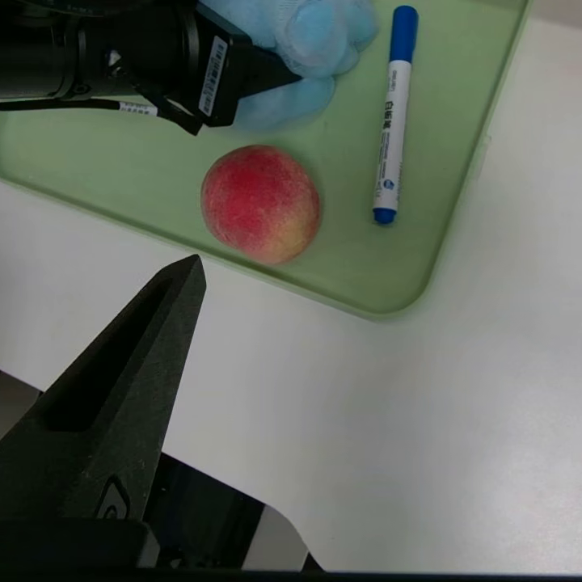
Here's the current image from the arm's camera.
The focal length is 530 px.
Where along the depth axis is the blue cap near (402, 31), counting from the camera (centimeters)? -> around 34.7 cm
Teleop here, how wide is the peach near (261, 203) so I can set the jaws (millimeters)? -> around 74 mm
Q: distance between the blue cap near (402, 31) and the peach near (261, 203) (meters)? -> around 0.155 m
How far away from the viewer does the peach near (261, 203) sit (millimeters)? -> around 304 mm
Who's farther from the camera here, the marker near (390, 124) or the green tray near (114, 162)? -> the green tray
